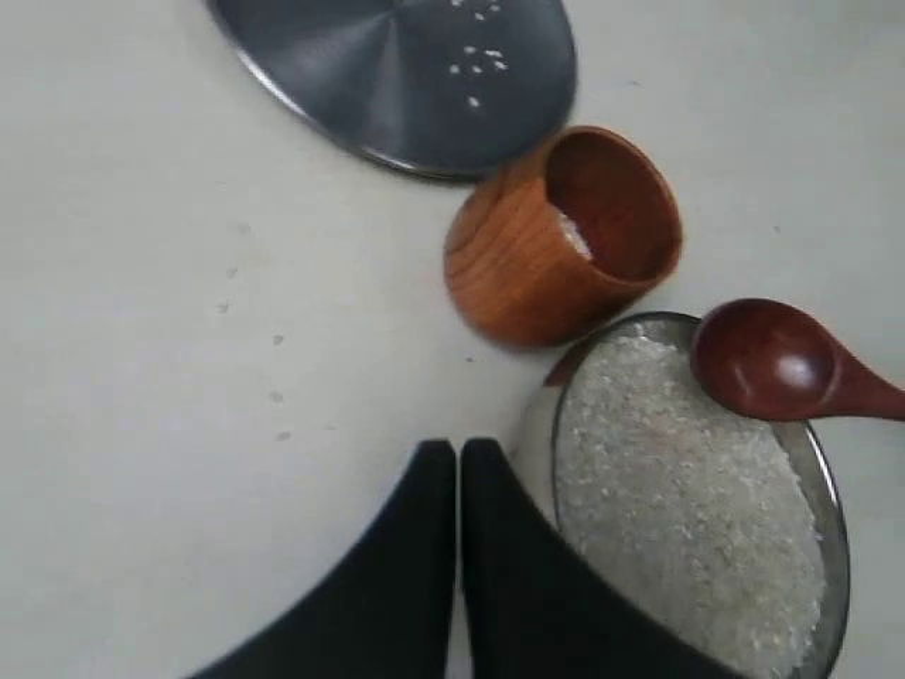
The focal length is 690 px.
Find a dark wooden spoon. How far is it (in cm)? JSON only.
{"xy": [765, 360], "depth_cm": 24.7}
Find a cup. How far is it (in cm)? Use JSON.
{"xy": [580, 265], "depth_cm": 23.0}
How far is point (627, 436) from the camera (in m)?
0.259
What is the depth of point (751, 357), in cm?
24.9
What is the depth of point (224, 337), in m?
0.241
